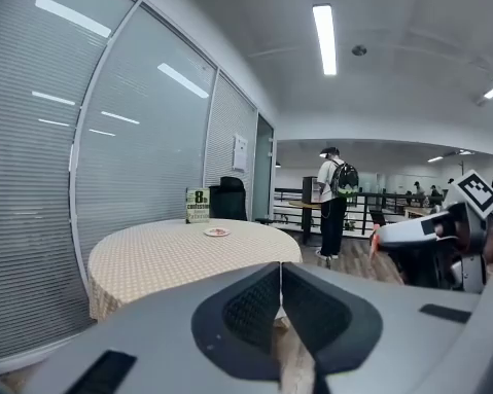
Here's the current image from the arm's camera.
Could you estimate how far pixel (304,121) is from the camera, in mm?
2975
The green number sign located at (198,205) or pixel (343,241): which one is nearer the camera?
green number sign located at (198,205)
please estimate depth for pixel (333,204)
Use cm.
187.6
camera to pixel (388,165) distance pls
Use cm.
315.2
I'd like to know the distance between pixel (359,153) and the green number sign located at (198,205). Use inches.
172.7
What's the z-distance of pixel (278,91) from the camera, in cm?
313.5
